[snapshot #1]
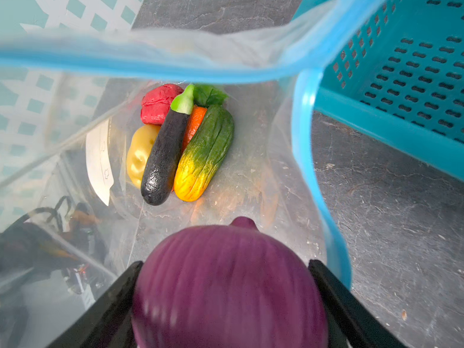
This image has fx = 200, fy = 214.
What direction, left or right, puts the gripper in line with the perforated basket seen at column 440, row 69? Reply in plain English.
I'd say right.
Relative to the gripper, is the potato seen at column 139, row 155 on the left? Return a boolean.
True
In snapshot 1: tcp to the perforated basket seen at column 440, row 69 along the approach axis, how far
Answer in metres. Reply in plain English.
Approximately 0.126m.
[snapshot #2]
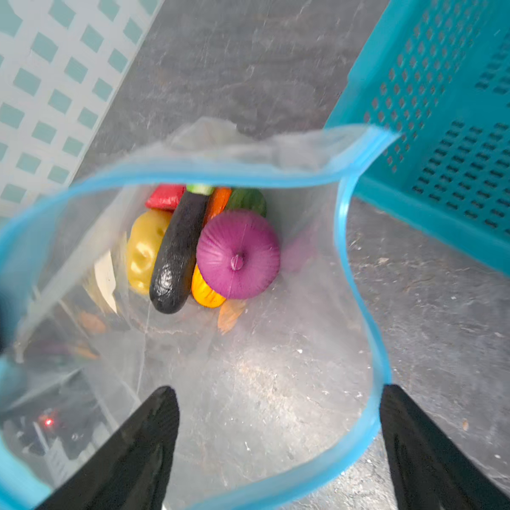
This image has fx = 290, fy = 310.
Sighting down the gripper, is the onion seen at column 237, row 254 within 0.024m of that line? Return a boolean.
False
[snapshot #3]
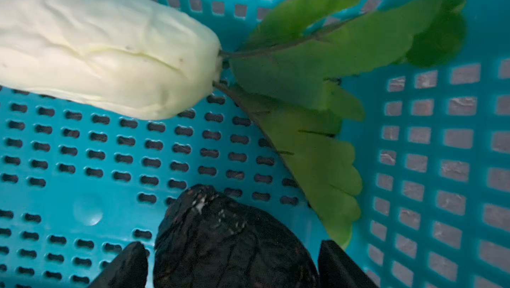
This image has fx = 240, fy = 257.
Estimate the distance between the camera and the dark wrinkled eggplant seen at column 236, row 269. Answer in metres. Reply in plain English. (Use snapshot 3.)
The dark wrinkled eggplant seen at column 236, row 269 sits about 0.075m away.
